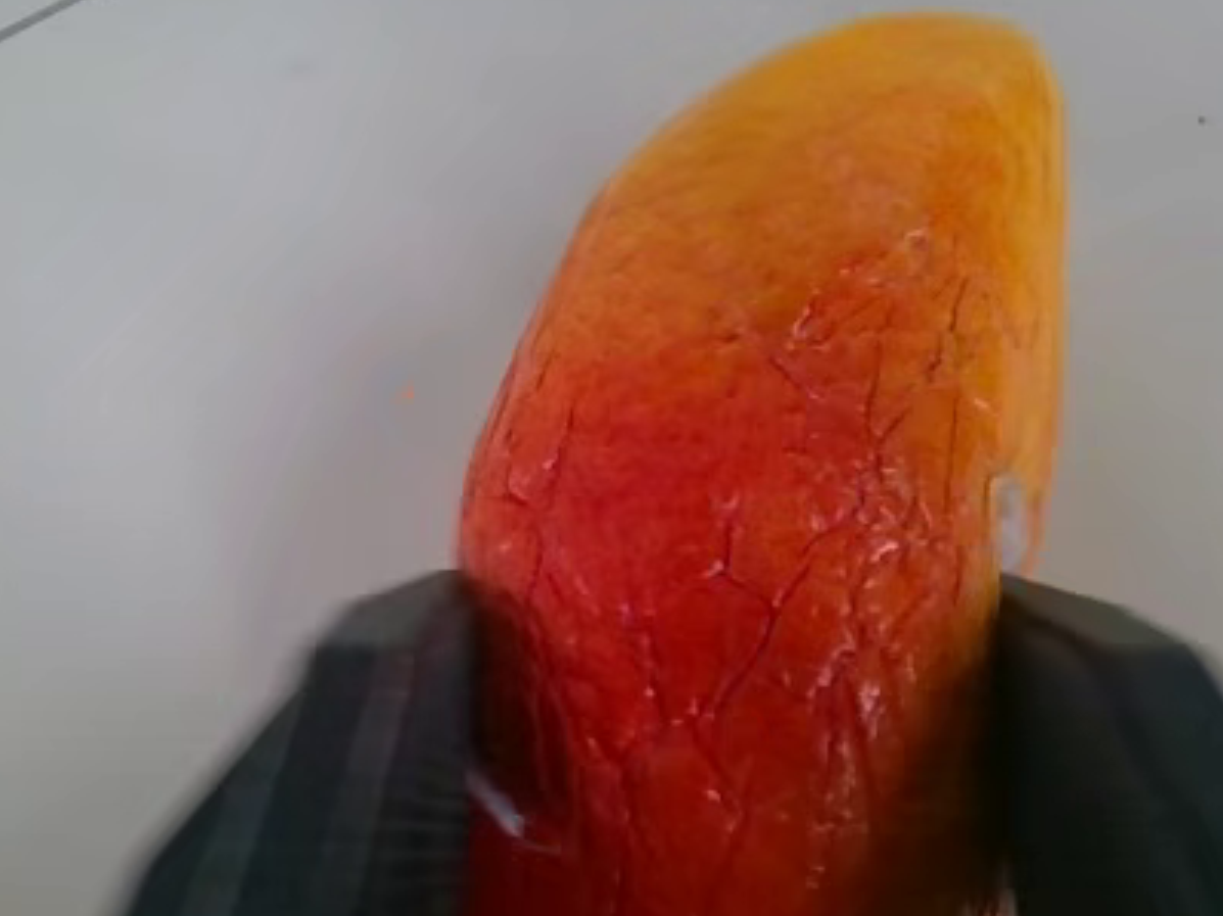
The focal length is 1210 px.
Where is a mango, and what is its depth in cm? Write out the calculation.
Location: (755, 482)
Opposite edges: (484, 629), (982, 667)
Apparent size = sqrt((982 - 484)**2 + (667 - 629)**2) = 499 px
Real size ~ 3.4 cm
Distance from the camera = focal length * real size / apparent size = 1210 * 3.4 / 499 = 8.2 cm
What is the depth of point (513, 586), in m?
0.086
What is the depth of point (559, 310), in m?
0.096
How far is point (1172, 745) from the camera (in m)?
0.068
